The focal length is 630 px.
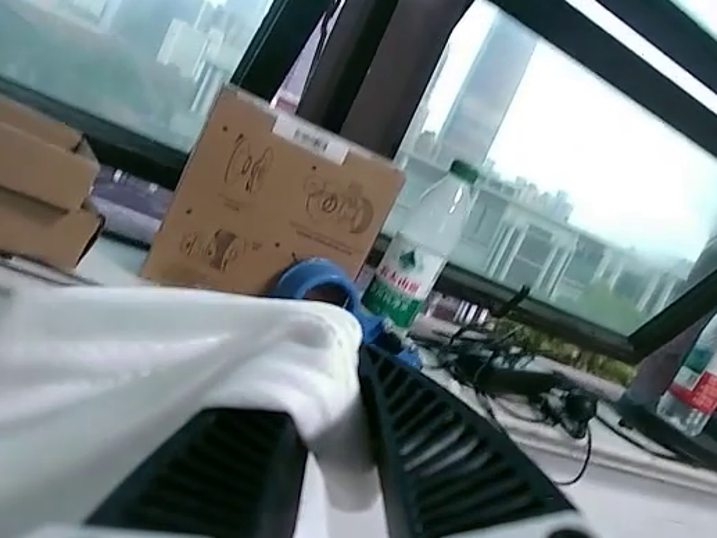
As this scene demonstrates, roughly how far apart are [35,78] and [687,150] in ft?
2.711

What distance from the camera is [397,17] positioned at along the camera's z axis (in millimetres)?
599

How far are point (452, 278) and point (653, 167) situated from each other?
34.1 cm

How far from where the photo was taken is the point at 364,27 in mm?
595

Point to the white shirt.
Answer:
[113, 366]

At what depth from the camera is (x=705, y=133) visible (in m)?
0.835

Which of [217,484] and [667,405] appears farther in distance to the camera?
[667,405]

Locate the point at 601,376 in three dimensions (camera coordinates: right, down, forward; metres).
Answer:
(0.369, 0.163, 0.962)

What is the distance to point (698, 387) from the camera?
79.3 cm

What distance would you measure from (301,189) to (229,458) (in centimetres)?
43.1

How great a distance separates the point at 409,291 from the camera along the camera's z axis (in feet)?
2.021

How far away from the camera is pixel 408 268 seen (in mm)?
612

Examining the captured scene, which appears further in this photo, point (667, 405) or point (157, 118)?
point (667, 405)

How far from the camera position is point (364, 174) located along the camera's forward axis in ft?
1.713

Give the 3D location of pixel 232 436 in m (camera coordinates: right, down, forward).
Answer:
(-0.020, 0.026, 0.101)

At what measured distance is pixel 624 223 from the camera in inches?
35.81

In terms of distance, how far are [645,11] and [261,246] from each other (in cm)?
54.2

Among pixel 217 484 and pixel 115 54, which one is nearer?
pixel 217 484
